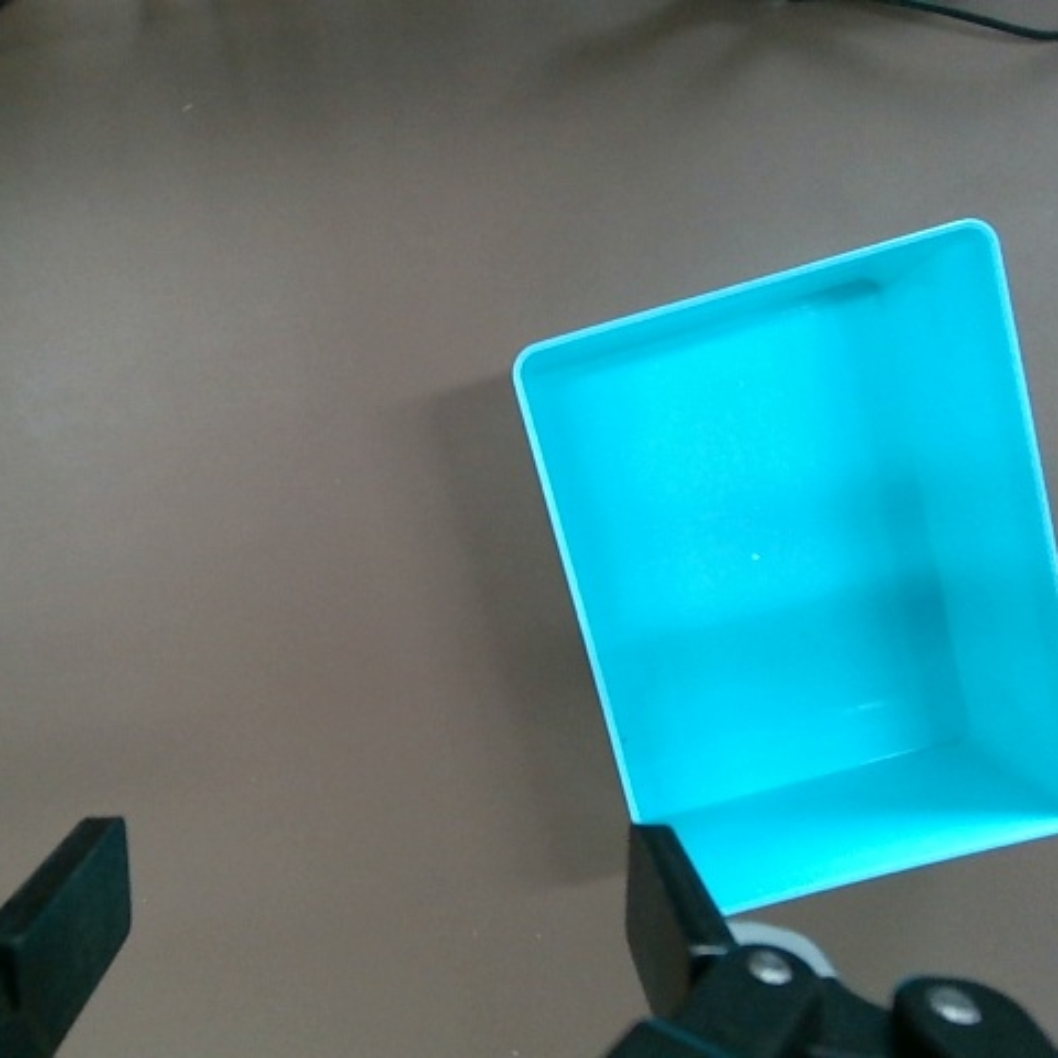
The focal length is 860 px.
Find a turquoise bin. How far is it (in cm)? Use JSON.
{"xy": [785, 461], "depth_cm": 52.1}
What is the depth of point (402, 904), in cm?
56.7
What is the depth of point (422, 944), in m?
0.570
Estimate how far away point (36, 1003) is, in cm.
11.6
